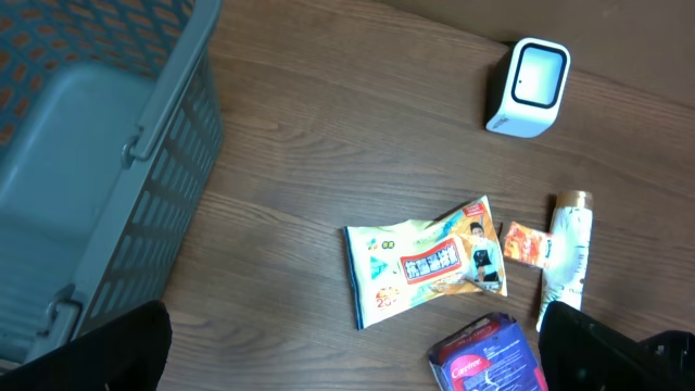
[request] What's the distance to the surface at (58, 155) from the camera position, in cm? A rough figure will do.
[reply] 45
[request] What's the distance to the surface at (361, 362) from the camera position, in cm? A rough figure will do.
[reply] 48
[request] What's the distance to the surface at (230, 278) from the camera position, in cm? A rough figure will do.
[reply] 47
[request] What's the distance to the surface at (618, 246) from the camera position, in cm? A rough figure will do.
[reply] 56
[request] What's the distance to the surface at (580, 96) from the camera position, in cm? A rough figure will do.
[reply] 60
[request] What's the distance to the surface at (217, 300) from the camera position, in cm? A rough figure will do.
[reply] 46
